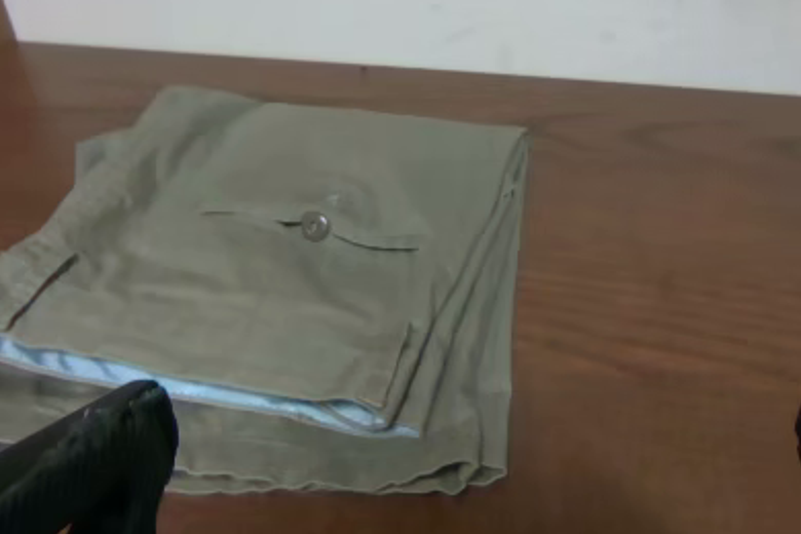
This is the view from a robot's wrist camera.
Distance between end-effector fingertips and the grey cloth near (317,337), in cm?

22.0 centimetres.

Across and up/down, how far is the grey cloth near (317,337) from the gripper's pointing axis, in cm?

Left: 7.7 centimetres / down: 12.3 centimetres.

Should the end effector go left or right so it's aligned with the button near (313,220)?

Left.

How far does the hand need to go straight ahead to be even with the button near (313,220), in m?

0.250 metres.

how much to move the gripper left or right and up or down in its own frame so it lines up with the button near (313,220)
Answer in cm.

Left: 9.9 centimetres / down: 11.2 centimetres.

